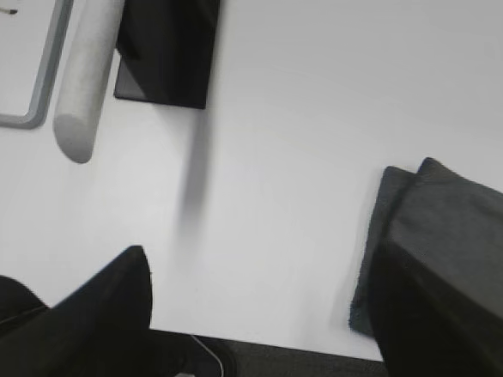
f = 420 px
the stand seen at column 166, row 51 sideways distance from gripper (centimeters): left 7.1
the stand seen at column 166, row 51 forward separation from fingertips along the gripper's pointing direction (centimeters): 25.2
